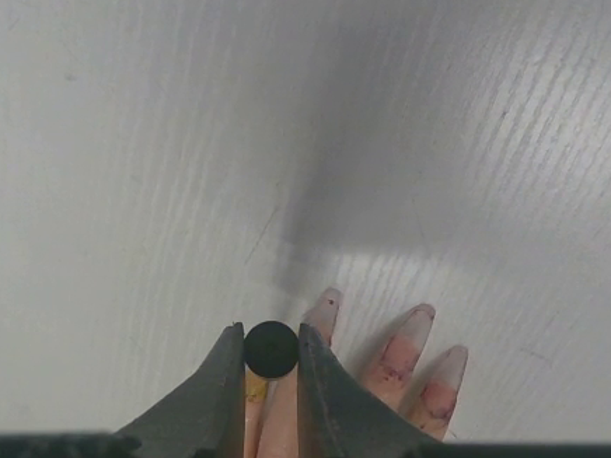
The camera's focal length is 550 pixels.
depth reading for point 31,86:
17.4 centimeters
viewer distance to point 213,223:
18.0 centimeters
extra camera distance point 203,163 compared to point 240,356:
5.7 centimeters
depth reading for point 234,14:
15.3 centimeters
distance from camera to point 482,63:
14.6 centimeters
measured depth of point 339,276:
17.8 centimeters
